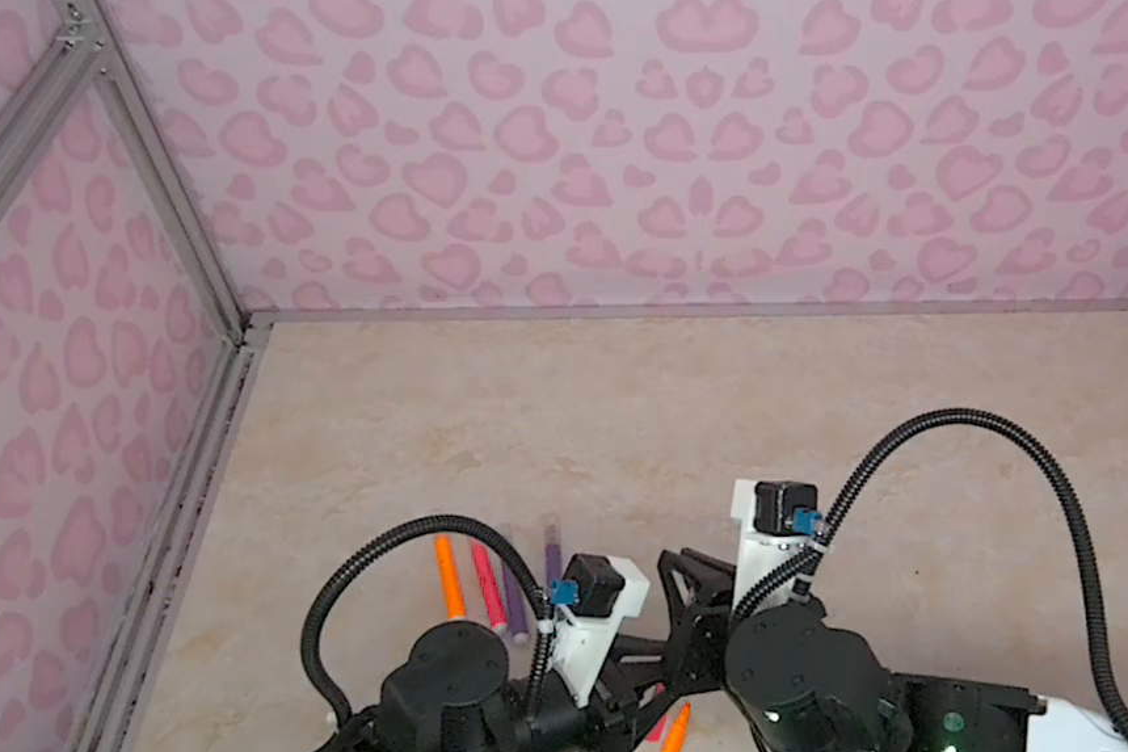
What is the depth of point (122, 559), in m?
1.040
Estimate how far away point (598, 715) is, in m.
0.612
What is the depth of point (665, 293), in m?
1.252
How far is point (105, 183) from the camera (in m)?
1.010
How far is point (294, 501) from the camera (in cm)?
106.1
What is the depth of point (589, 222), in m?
1.163
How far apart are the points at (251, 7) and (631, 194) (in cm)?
43.4
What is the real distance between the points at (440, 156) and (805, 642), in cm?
77.9
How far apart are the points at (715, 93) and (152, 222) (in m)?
0.642
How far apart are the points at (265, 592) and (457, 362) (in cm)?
34.8
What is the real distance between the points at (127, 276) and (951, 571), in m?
0.922
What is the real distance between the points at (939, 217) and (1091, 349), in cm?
25.7
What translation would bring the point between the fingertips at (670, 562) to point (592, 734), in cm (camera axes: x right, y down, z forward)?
-5.2, 9.9, -6.6
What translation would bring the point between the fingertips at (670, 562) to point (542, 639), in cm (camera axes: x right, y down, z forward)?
-8.0, 2.9, -10.4
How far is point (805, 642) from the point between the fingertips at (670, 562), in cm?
20.6
